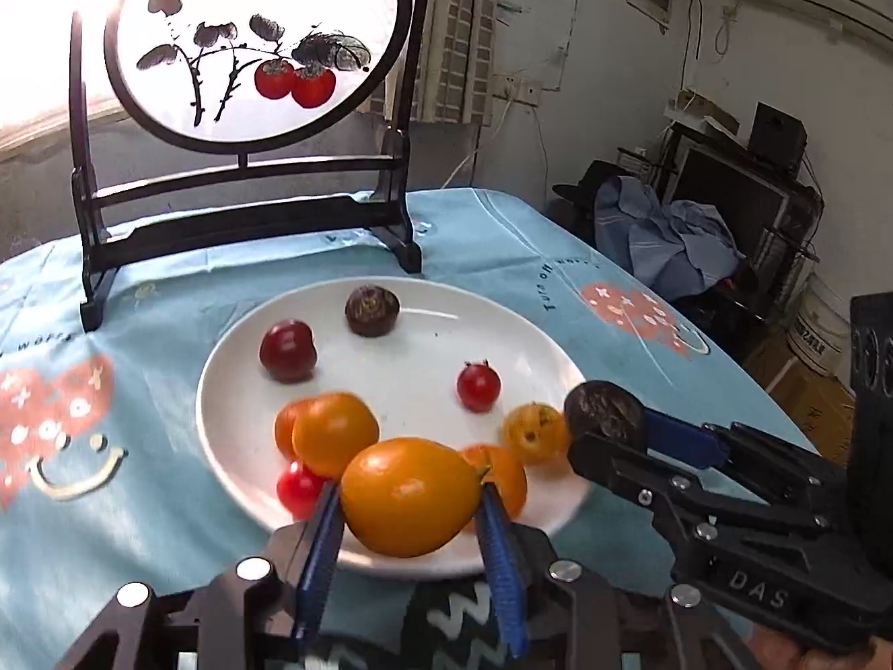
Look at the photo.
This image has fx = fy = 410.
Someone wants to drag the red tomato at [476, 386] to the orange fruit at [334, 425]. Do they drag it right or left in the picture?
left
What displacement of the plate at [406, 374], in camera-frame left/right, up/down and forward/back, would make it coincide with the orange fruit at [334, 425]? I need it in mm. Use signs: + is right and up and forward.
[-30, -26, -125]
Is the width of the red tomato at [476, 386] over 50 mm?
no
